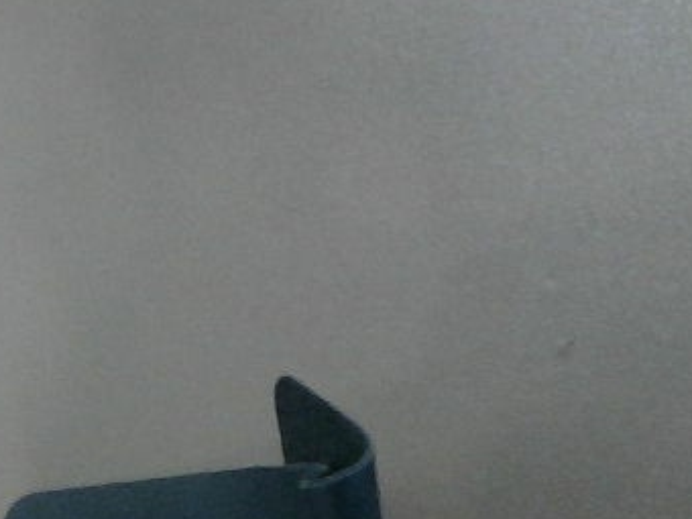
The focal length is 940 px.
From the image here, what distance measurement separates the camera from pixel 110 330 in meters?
0.226

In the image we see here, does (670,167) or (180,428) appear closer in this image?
(670,167)

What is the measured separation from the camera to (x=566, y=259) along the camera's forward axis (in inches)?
7.75

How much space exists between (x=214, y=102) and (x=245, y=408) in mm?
75

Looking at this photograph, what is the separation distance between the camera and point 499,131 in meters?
0.206

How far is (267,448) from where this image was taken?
0.684 ft

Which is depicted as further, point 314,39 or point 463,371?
point 314,39

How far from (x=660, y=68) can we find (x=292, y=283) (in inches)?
3.57

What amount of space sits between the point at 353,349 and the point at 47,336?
0.262 feet

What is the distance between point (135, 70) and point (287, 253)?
6.6cm

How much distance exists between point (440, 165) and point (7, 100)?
0.121 m

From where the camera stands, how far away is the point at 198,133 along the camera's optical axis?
0.752 feet

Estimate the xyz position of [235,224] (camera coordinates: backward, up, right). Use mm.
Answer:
(-222, 8, -26)

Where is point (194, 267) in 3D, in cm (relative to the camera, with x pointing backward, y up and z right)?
(-22.3, -0.2, -3.6)

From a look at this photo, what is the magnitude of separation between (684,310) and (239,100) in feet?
0.365

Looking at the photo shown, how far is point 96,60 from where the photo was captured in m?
0.243

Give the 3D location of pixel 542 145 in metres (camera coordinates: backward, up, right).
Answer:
(-0.203, 0.024, 0.042)

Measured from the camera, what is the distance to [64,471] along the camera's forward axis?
0.223 metres

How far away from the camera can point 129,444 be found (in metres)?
0.219

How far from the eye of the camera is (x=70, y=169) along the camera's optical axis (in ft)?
0.784

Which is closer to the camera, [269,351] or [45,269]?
[269,351]
